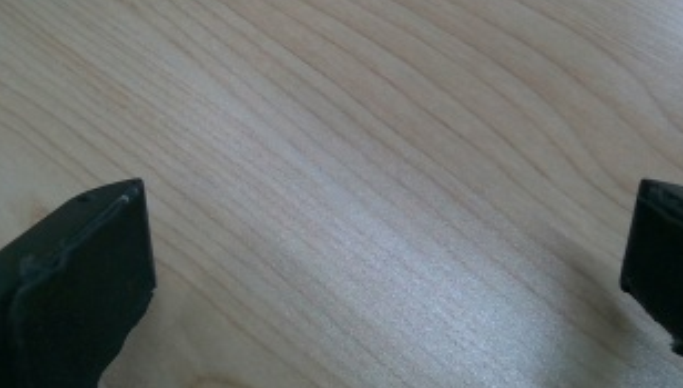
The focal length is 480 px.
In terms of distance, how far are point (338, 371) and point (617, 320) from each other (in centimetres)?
5.9

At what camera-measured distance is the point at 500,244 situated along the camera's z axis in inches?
4.28

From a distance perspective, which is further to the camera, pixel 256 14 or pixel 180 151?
pixel 256 14

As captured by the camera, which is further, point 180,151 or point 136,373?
point 180,151

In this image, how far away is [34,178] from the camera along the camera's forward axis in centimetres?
12.0

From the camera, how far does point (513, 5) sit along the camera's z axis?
14.1cm

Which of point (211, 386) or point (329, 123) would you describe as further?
point (329, 123)

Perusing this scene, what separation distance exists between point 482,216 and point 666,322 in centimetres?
4.3

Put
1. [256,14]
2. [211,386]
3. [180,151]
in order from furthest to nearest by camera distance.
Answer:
[256,14]
[180,151]
[211,386]

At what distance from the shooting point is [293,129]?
0.124 m

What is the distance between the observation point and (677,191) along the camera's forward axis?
7.3cm

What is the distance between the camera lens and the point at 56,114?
0.128 meters

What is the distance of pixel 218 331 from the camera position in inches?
4.04

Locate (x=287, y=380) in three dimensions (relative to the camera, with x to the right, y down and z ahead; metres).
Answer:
(-0.011, 0.037, 0.098)

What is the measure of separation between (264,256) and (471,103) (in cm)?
6.6

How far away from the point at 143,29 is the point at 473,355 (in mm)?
125

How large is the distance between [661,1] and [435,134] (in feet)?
0.282

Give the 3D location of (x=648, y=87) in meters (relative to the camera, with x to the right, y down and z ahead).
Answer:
(0.082, -0.029, 0.127)

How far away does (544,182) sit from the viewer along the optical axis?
11.5 cm

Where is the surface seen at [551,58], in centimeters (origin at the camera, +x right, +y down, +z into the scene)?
(5.8, -3.8, 13.2)

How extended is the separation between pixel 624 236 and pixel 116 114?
129 millimetres

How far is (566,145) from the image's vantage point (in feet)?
0.392

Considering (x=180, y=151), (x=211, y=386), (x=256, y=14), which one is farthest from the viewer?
(x=256, y=14)
